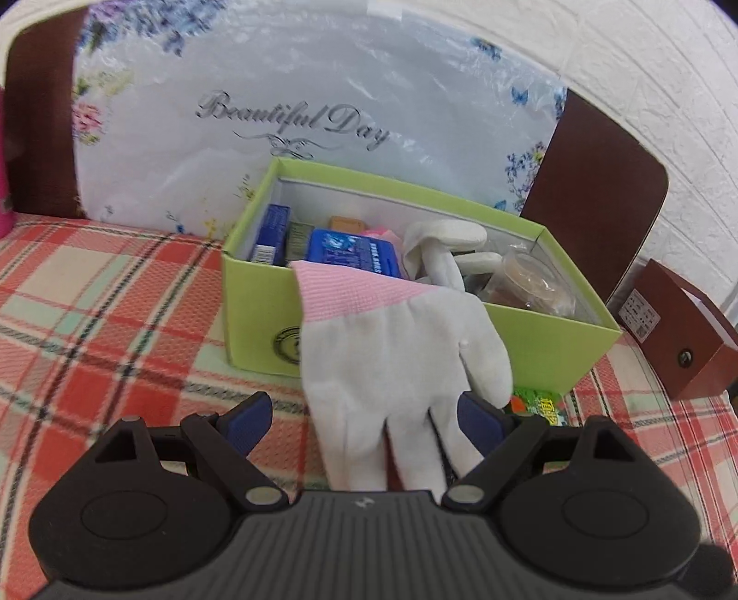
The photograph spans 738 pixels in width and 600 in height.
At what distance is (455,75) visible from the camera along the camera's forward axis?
0.23 meters

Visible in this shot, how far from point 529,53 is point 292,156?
0.25 metres

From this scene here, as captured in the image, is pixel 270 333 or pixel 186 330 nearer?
pixel 270 333

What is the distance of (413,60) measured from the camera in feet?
0.73

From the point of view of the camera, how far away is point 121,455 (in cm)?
7.0

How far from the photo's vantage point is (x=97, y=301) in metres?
0.21

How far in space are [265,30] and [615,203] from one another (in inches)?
15.76

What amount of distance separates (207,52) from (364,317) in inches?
10.26

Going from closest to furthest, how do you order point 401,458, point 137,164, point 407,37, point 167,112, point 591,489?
point 591,489 < point 401,458 < point 407,37 < point 167,112 < point 137,164

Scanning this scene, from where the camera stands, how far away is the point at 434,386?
0.542ft

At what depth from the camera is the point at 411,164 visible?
284 mm

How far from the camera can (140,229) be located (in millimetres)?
298

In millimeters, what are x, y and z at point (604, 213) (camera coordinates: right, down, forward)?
(279, -114, 314)

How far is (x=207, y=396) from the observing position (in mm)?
188

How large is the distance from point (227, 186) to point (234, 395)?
20.1cm

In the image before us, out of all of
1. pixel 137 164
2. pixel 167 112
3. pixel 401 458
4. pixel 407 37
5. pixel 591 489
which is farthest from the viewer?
pixel 137 164

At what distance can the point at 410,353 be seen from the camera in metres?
0.17

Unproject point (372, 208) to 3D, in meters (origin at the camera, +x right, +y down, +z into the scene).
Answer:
(0.008, -0.093, 0.300)

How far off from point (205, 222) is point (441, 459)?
0.990ft

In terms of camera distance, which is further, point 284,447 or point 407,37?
point 407,37

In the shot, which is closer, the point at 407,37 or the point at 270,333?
the point at 270,333

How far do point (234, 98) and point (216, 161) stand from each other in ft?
0.20

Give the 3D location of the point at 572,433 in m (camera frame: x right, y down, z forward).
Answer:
(0.059, 0.034, 0.079)
